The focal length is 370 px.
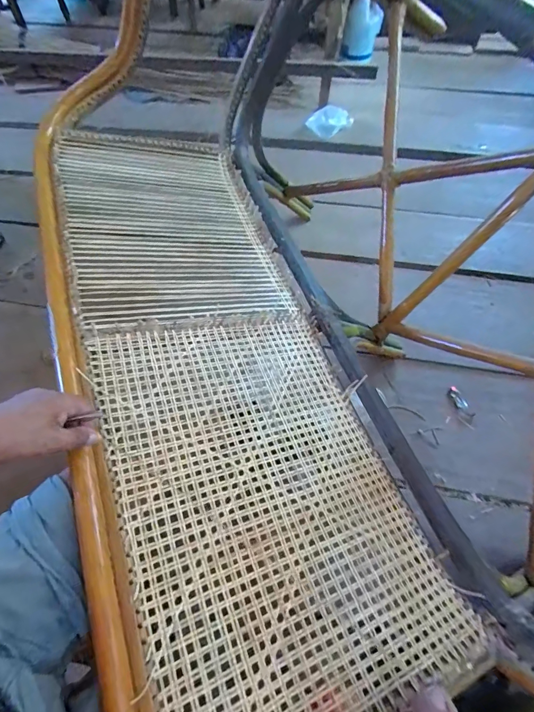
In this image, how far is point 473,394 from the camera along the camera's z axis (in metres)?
0.882

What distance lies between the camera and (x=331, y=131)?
145.9 cm

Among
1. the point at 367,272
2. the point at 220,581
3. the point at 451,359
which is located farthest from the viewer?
the point at 367,272

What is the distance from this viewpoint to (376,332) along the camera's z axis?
0.805m

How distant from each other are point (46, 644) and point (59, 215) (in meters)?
0.580

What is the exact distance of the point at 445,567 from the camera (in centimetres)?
46.5

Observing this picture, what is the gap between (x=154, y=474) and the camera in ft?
1.388

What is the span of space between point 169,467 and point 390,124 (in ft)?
2.735

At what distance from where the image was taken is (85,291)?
540 millimetres

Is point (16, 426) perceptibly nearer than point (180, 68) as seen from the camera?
Yes

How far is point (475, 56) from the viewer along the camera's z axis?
1.955 meters

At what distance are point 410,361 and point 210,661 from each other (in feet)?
2.614

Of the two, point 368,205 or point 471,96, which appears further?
point 471,96

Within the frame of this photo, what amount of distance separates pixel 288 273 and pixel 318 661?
22.98 inches

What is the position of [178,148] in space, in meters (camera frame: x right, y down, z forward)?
(-0.196, -0.457, 0.805)

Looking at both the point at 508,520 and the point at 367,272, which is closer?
the point at 508,520

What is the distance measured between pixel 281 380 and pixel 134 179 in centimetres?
50.1

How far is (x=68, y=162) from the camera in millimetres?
673

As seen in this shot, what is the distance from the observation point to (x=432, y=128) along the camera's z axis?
5.243 ft

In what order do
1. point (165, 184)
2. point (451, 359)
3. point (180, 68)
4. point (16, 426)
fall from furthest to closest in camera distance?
point (180, 68), point (451, 359), point (165, 184), point (16, 426)

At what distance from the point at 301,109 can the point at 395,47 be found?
0.878 metres

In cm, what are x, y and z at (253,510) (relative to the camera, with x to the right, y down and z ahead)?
(-1.5, 18.3, 43.3)

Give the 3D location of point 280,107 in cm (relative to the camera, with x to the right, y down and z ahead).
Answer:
(5.8, -107.1, 157.9)
